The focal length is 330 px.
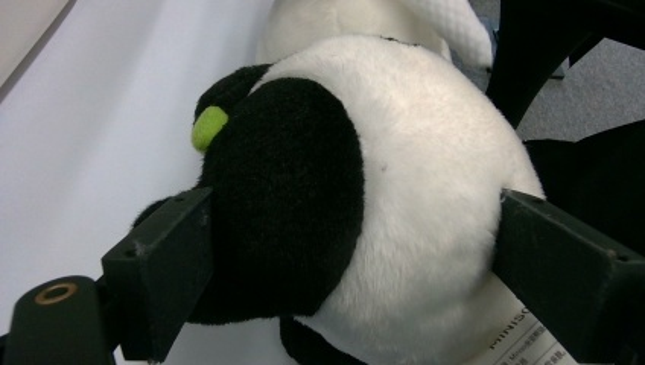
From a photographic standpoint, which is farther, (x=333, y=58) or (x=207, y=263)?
(x=333, y=58)

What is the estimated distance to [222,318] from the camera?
9.3 centimetres

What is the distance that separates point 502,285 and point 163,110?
26.2 cm

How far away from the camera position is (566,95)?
3.848ft

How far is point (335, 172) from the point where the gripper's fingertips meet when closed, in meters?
0.031

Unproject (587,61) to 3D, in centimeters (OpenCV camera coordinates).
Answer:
(101.5, -46.4, 125.3)

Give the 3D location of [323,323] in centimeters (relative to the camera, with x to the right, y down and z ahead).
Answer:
(0.0, 4.0, 9.4)

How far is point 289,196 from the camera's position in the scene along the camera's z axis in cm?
9.3

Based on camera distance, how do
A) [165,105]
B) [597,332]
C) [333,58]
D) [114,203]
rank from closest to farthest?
[597,332] < [333,58] < [114,203] < [165,105]

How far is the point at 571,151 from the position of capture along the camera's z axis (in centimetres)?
34.1

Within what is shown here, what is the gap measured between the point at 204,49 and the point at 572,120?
1.272m

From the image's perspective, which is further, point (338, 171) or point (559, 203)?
point (559, 203)

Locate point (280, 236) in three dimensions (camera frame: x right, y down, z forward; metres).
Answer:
(-0.012, 0.015, 0.091)

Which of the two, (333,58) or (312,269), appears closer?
(312,269)

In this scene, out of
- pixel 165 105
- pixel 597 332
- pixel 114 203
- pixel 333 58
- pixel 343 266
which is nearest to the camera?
pixel 597 332

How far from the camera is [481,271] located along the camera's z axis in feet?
0.290

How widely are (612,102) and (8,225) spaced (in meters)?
1.591

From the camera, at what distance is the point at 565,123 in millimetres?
1116

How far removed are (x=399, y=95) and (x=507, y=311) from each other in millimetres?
68

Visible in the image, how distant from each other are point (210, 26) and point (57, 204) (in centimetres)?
19.8

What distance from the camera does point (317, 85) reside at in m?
0.108

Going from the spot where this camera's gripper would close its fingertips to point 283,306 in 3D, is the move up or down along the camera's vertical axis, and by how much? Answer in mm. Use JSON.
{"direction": "down", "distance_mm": 29}

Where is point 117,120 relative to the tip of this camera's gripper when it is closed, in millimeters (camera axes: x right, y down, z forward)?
(-170, -56, 143)

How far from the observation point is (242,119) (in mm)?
107

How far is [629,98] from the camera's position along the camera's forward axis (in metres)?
1.179

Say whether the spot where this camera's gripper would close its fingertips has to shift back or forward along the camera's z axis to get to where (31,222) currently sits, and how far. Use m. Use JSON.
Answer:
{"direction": "forward", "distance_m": 0.103}

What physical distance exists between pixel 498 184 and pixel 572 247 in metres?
0.028
